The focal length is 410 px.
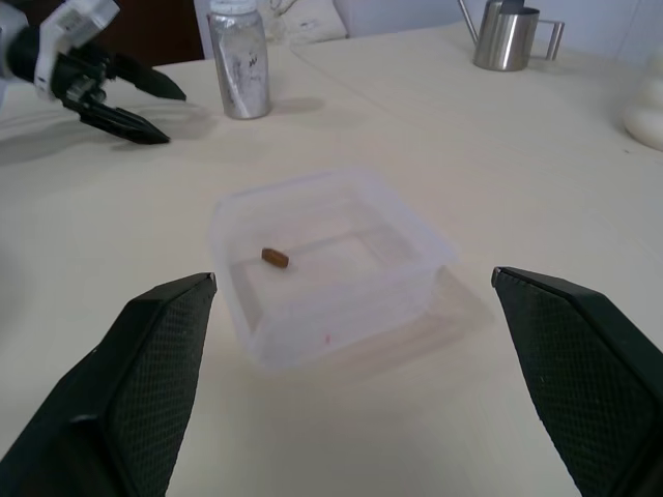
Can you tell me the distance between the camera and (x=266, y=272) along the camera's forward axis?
25.9 centimetres

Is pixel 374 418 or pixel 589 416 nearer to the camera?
pixel 589 416

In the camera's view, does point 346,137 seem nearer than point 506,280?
No

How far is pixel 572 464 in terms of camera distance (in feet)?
0.24

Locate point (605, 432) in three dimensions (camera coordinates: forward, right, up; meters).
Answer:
(0.064, 0.044, -0.029)

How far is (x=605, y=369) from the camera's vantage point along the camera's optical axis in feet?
0.21

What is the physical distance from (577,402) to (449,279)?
0.598 ft

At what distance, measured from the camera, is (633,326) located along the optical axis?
6.7cm

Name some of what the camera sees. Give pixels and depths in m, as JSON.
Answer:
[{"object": "box", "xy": [332, 259], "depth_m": 0.268}]

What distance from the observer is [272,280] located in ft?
0.83

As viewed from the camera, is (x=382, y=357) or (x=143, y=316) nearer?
(x=143, y=316)

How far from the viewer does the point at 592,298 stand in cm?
7.4

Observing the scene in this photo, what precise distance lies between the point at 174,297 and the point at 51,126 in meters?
0.48

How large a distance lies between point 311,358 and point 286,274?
66 millimetres

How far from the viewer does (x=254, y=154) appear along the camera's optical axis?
393 millimetres

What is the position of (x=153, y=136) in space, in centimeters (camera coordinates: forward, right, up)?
(40.6, -17.0, 11.2)

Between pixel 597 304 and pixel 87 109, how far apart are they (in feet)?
1.38

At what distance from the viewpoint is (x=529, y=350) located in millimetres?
86
